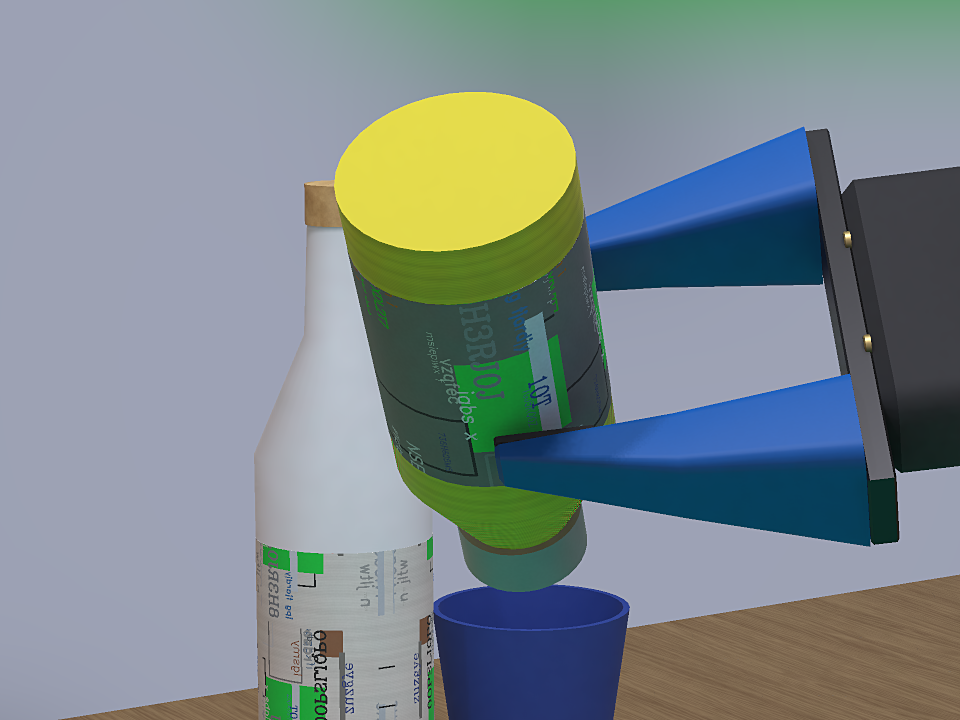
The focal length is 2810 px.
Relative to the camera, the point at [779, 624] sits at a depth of five hundred forty-seven centimetres.
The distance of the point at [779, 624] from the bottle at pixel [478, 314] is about four hundred ninety-five centimetres.
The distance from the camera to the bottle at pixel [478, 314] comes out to fifty-nine centimetres.
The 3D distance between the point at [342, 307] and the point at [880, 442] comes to sixty-one centimetres.
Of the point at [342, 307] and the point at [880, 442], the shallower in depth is the point at [880, 442].
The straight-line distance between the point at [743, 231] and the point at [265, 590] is fifty-eight centimetres.
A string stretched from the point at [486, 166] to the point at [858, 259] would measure nine centimetres.
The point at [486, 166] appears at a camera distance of fifty-nine centimetres.
